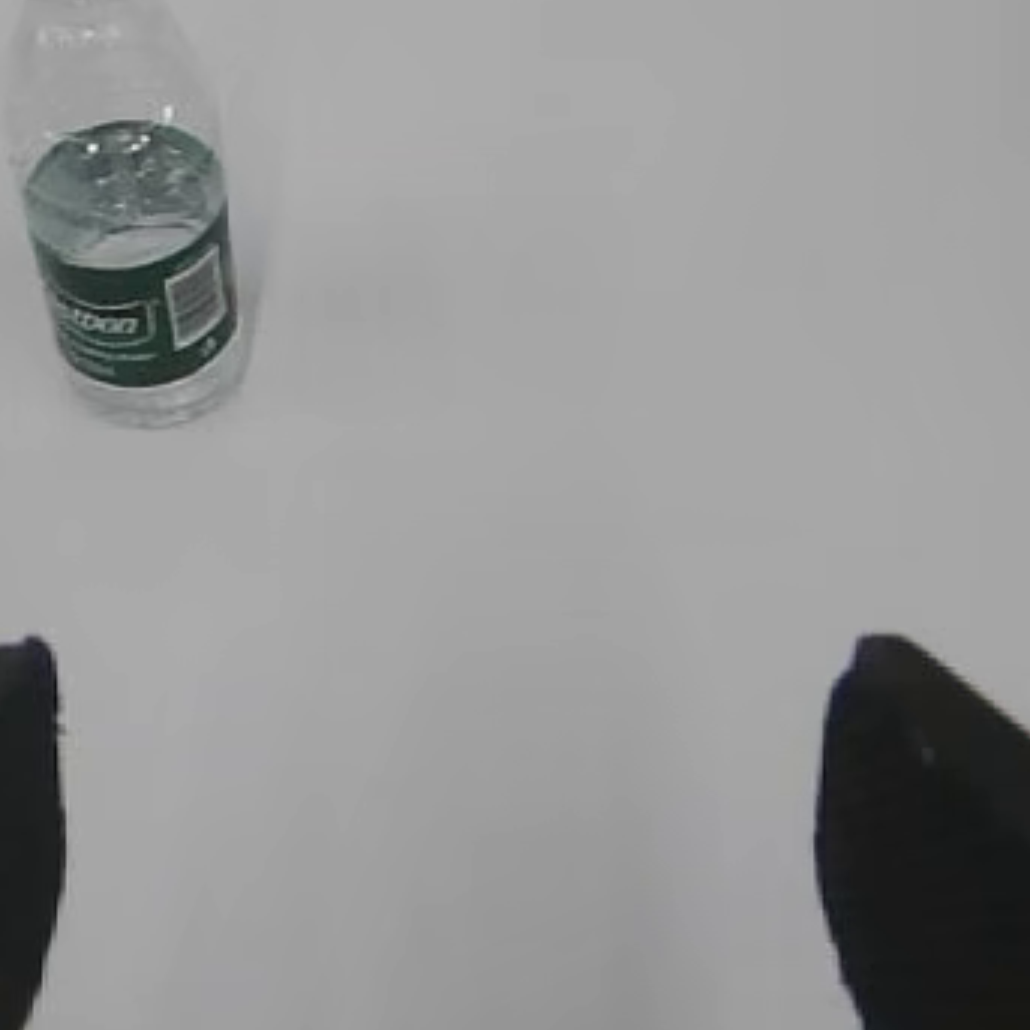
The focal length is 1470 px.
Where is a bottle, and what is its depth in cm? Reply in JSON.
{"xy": [112, 106], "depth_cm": 38.8}
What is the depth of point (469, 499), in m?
0.461
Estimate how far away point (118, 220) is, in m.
0.406
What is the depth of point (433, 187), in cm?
55.2
